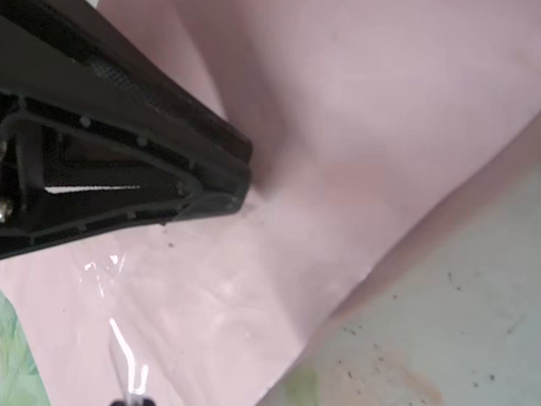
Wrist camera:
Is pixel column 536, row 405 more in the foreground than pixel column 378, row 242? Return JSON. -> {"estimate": false}
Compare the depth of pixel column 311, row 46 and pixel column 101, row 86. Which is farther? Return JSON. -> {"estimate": "pixel column 311, row 46"}
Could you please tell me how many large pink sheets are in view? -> There is one large pink sheet in view.
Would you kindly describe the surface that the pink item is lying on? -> It is lying on a pale surface with small dark specks and some faint green and orange patches.
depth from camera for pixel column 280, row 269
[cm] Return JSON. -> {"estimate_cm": 12.4}
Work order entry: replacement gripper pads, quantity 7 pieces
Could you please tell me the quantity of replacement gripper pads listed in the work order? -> 7 pieces
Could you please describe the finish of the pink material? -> It looks smooth and glossy, with soft creases and bright white reflections.
